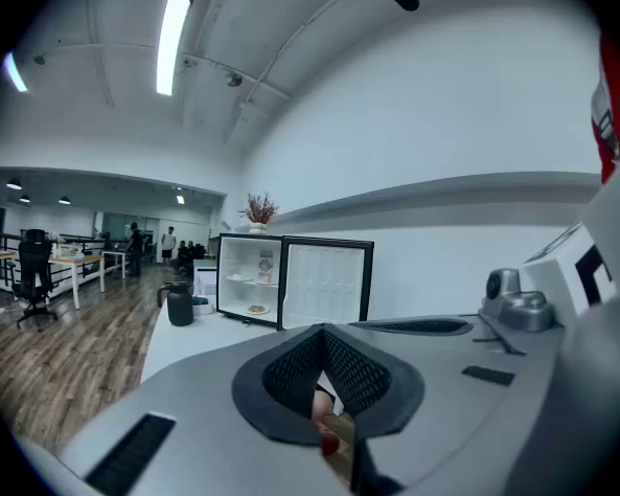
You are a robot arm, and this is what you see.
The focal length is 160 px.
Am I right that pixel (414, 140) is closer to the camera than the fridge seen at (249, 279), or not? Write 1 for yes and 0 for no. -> 1
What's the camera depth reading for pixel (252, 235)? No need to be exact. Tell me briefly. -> The camera is 810 mm from pixel (252, 235).
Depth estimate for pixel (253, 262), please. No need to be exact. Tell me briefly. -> About 1028 mm from the camera.
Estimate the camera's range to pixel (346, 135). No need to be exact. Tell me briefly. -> Looks like 871 mm.
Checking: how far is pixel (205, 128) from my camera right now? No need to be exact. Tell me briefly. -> Somewhere near 2322 mm.
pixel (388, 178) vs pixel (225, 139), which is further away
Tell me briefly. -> Pixel (225, 139) is further away.
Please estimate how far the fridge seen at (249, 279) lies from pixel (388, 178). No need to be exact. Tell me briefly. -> That's roughly 900 mm.
